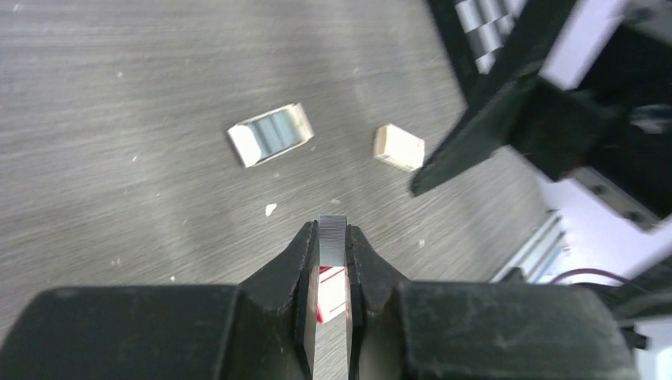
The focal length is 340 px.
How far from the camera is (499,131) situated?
0.631 feet

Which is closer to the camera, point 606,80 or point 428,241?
point 606,80

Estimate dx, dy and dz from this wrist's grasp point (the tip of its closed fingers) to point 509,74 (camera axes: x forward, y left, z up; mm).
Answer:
(15, -86, 75)

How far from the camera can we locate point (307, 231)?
0.434ft

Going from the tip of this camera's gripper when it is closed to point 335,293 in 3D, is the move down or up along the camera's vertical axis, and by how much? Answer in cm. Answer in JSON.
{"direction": "down", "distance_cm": 6.2}

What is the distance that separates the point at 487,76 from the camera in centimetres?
17.2

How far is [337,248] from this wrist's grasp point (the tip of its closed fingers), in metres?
0.008

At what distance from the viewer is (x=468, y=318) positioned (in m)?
0.03

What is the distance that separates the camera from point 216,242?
234 millimetres

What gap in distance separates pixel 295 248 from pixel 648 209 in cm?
17.6

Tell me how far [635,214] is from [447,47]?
1.127ft

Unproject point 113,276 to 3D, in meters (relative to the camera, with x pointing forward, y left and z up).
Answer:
(0.195, 0.128, -0.049)

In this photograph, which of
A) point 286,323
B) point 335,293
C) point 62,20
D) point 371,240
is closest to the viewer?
point 286,323

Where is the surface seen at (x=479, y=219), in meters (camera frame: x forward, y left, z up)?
(0.454, -0.190, -0.036)

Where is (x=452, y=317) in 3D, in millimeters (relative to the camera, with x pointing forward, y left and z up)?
(32, -11, -12)

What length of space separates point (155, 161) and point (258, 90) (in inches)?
3.83

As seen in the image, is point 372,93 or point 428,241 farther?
point 428,241

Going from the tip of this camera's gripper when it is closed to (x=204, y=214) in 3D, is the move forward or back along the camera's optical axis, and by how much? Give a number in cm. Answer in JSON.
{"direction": "forward", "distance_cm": 8.2}

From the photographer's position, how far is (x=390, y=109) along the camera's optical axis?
36.8 centimetres

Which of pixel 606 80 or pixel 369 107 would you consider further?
pixel 369 107

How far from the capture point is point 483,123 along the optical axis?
0.18 m

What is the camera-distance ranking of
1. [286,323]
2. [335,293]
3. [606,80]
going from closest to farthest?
[286,323] → [606,80] → [335,293]

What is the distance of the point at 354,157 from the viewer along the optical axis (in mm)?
326

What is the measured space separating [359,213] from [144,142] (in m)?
0.18

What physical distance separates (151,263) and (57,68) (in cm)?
12.3

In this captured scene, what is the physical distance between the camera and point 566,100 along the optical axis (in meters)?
0.17
